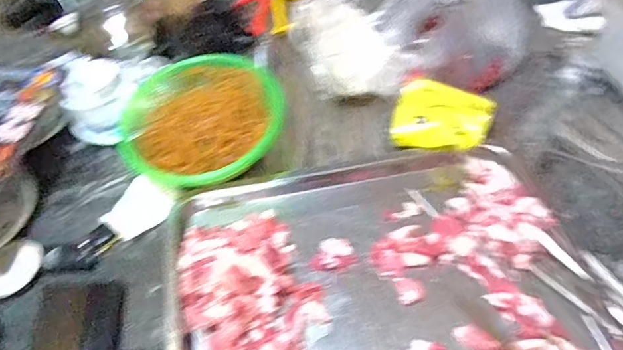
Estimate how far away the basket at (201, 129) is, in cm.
55.0
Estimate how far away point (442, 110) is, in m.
0.52
